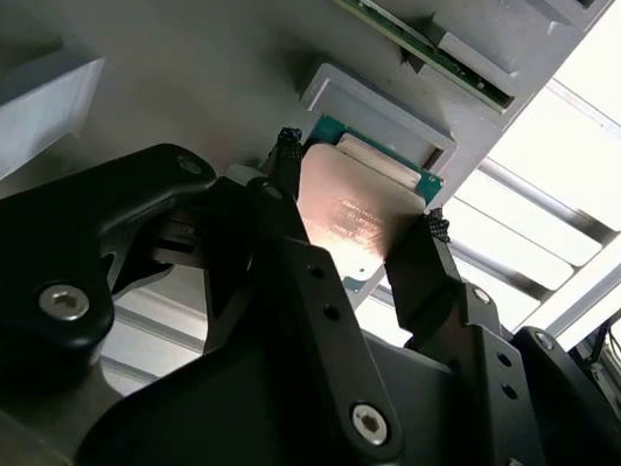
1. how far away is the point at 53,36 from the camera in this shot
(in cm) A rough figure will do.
16 centimetres
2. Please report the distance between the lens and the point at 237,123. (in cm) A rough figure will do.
18 centimetres
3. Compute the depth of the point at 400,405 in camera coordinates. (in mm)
76 millimetres
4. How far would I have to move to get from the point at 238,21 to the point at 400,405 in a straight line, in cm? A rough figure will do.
14 centimetres
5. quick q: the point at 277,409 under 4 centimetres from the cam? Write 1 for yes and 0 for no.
0
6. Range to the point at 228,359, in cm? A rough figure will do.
7 centimetres
